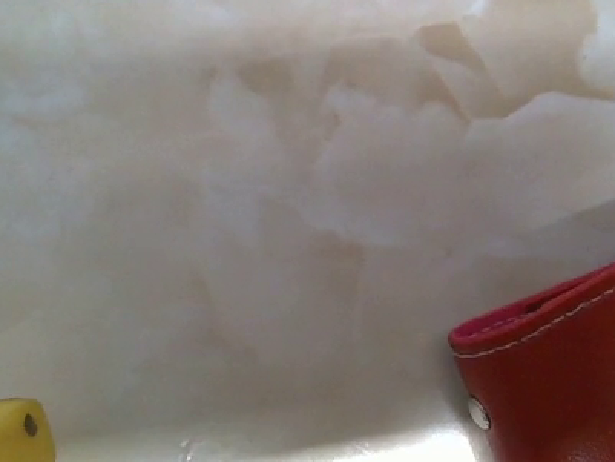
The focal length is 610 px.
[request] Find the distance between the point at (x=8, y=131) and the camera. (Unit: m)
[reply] Around 0.110 m.
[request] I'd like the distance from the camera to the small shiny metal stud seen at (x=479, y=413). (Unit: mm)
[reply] About 117 mm.
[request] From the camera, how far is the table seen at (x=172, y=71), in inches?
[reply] That's 4.5 in.
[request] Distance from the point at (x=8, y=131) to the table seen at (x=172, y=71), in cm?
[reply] It comes to 3.1 cm.
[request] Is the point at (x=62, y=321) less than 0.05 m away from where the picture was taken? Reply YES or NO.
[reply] NO
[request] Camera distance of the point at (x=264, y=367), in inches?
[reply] It's roughly 4.7 in from the lens.
